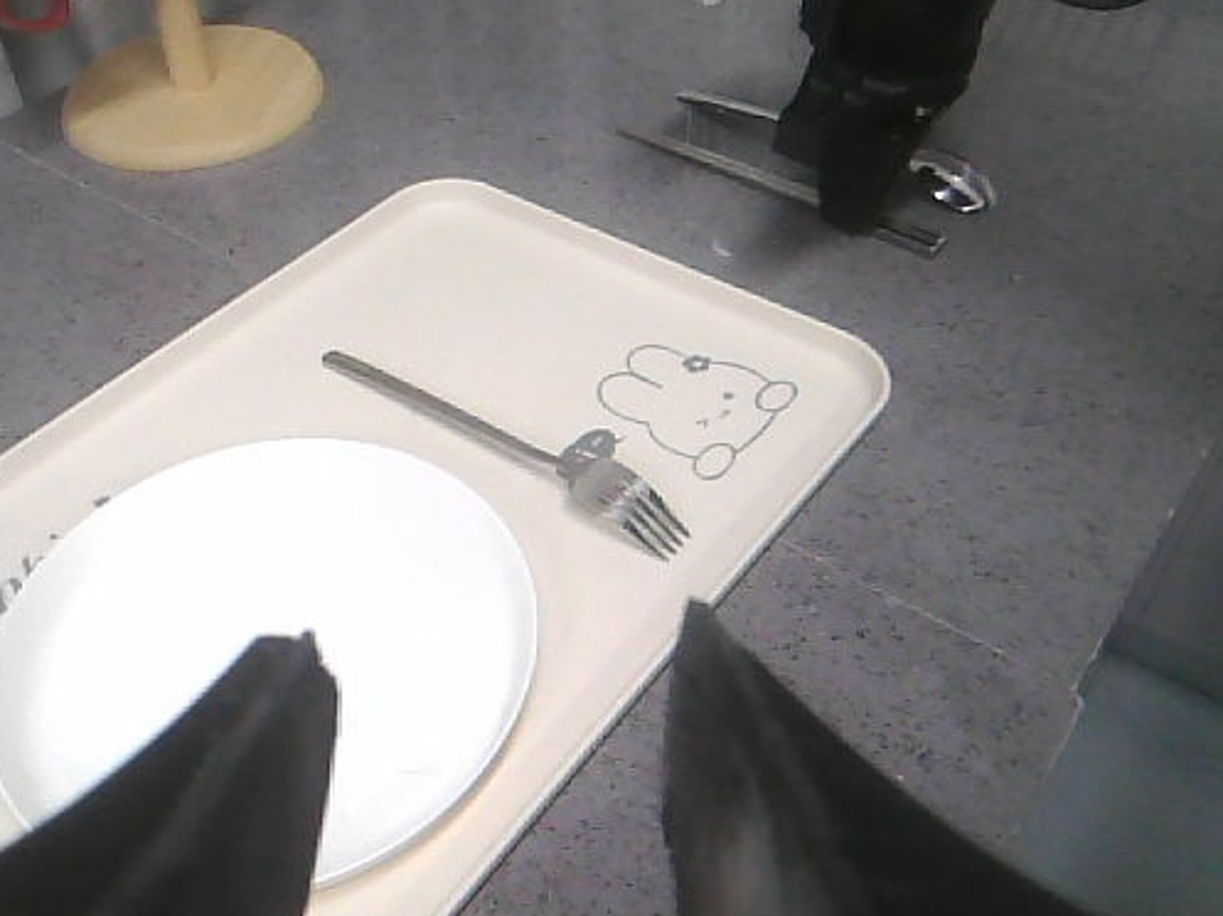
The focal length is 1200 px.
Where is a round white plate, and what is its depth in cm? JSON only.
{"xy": [353, 542], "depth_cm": 45.1}
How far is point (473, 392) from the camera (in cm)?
51.2
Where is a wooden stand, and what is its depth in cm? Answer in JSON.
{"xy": [198, 94], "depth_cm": 69.4}
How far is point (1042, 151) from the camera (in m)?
0.619
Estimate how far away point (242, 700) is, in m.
0.103
